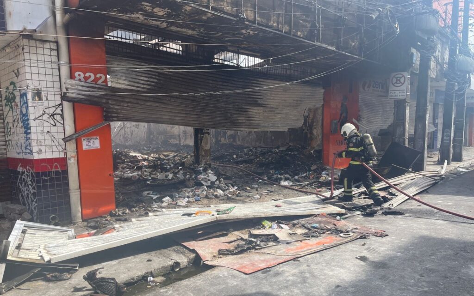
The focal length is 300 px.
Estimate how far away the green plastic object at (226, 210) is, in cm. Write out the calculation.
Edges: (215, 212), (235, 207)
Real span ~ 38.4 cm
Span in the image = sqrt((235 - 215)**2 + (212 - 207)**2) = 21 px
Distance = focal length * real span / span in the image = 300 * 38.4 / 21 = 548.6 cm
